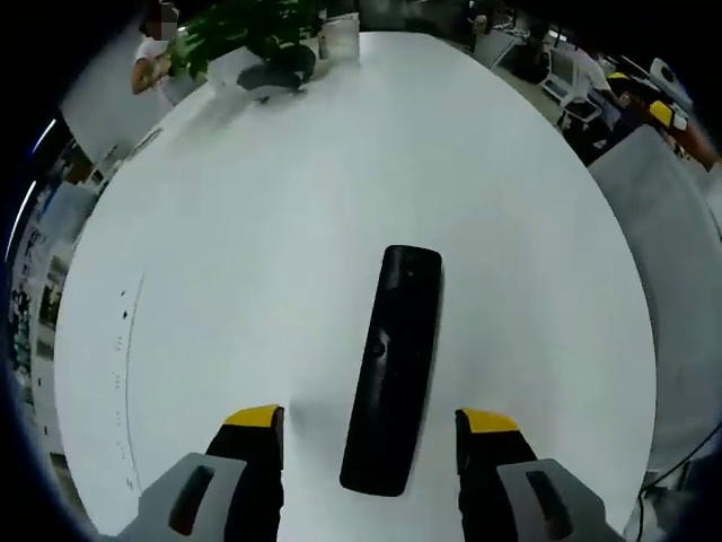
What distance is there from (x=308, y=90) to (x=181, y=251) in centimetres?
33.8

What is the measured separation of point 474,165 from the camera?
208 mm

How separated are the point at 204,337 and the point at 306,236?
0.390ft

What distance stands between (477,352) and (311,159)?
235mm

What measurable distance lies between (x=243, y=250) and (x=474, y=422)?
0.20 metres

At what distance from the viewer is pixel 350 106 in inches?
10.26

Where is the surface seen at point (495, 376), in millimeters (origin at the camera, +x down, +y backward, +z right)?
(59, -140, 84)

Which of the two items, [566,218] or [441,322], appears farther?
[566,218]

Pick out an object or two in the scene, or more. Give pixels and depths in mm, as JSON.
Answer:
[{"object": "white table", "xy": [282, 226], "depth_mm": 188}, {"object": "long black remote control", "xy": [393, 373], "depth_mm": 128}]

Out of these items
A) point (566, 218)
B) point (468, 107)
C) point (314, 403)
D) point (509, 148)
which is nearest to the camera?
point (314, 403)

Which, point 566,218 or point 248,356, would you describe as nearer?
point 248,356

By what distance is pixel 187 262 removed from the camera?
18.2 centimetres

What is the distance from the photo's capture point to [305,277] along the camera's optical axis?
0.17m

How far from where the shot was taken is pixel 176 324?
0.527 ft

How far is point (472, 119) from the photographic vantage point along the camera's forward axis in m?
0.25

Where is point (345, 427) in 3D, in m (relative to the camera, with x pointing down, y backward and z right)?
(0.087, -0.133, -0.017)

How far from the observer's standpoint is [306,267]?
6.81 inches

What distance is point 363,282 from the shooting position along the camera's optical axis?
0.17 m
